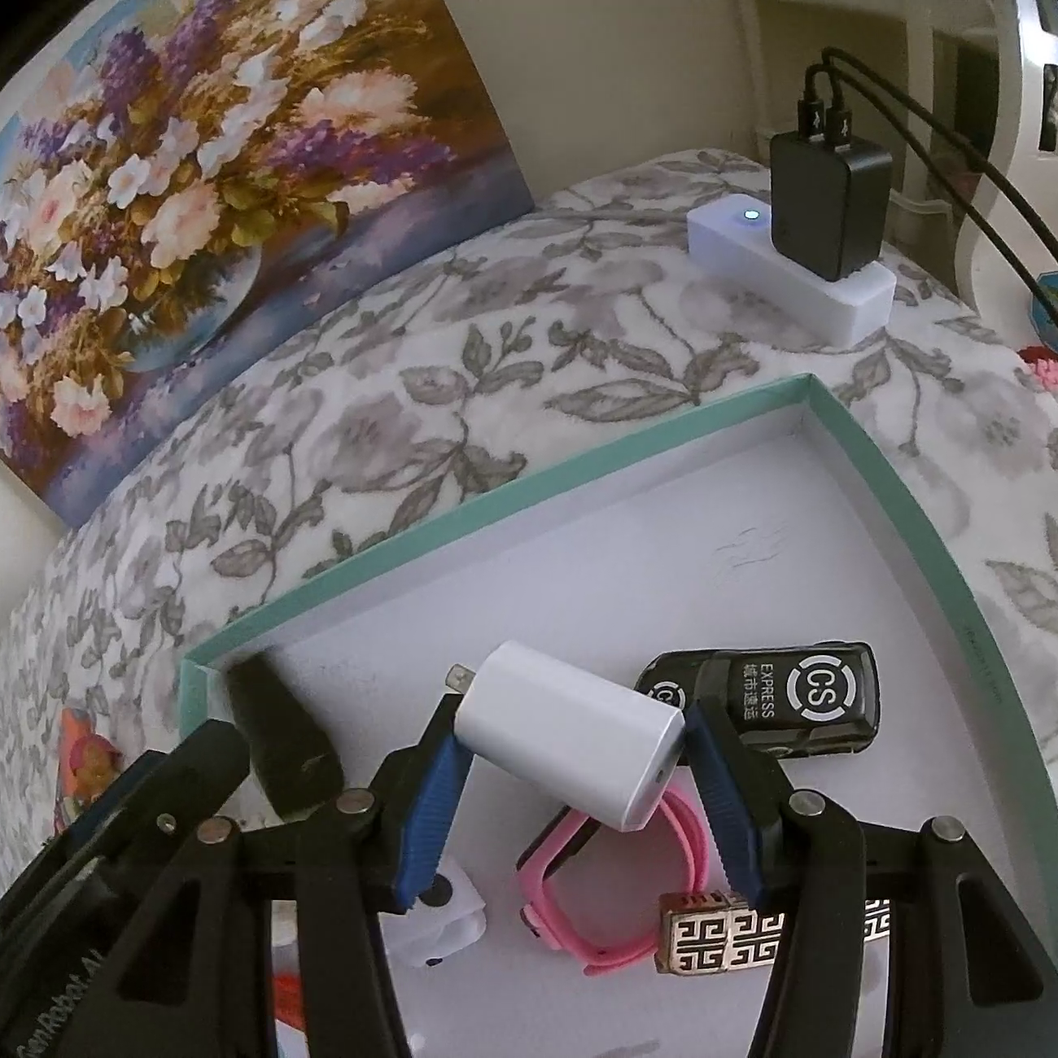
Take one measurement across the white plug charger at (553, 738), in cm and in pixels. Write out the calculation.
Physical size ≈ 2.5 cm
Opposite edges: (531, 783), (587, 672)
Size in the image = √((587 − 531)² + (783 − 672)²) = 124 px
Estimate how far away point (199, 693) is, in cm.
17.9
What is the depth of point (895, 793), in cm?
12.1
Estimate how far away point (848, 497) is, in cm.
16.2
